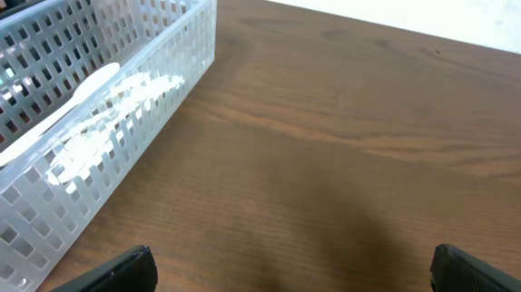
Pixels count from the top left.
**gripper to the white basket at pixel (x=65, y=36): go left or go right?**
left

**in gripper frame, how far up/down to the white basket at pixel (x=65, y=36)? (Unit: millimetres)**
up: 64 mm

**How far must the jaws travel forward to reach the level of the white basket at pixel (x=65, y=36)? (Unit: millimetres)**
about 249 mm

